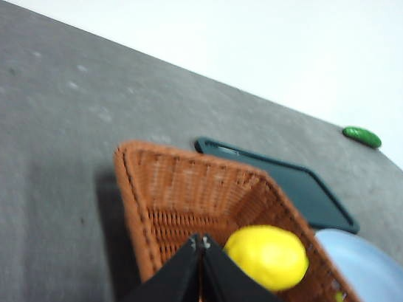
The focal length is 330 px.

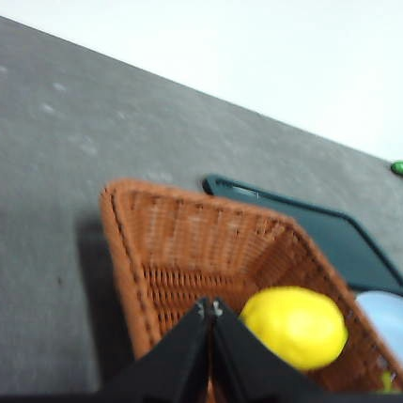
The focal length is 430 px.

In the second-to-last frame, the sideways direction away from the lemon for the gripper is left.
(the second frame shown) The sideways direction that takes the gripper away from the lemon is left.
